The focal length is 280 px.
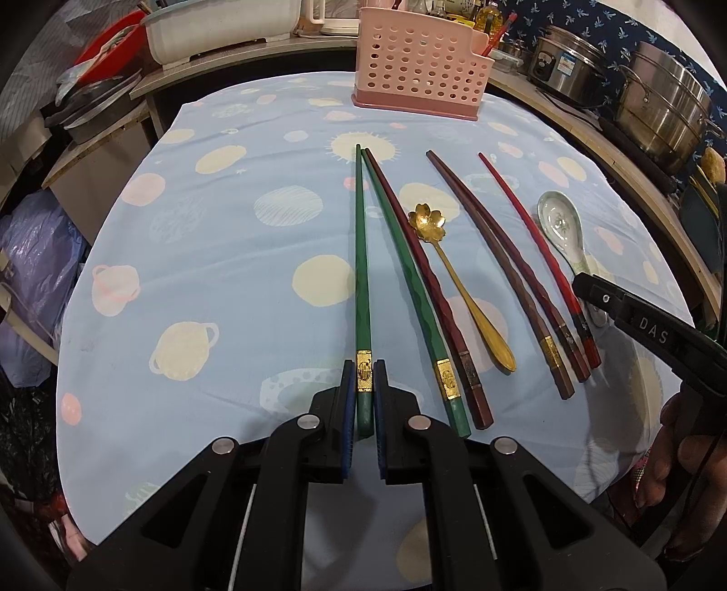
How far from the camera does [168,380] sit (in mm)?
114

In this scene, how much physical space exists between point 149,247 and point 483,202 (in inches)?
10.41

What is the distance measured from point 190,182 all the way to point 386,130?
0.679ft

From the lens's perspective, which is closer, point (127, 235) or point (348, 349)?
point (348, 349)

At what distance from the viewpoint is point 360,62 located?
262 millimetres

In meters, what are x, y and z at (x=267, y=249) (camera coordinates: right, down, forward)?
(-0.060, -0.028, 0.164)

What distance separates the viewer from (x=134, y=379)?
0.109 meters

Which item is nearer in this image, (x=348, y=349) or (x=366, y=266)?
(x=348, y=349)

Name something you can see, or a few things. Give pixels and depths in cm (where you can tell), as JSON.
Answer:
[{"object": "white plastic tub", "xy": [218, 27]}, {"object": "bench", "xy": [218, 291], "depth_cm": 14.5}, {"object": "dark blue patterned wall", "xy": [590, 22]}]

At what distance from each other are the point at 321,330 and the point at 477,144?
0.940 feet

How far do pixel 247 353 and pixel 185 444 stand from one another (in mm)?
58

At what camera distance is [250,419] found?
0.364 feet

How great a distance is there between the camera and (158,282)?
143mm

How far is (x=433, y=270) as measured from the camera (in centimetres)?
16.5

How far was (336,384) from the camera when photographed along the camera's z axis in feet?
0.411

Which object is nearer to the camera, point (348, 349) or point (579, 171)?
point (348, 349)

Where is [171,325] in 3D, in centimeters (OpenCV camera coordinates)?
(-10.8, 1.7, 13.0)

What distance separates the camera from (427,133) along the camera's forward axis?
27.4 cm
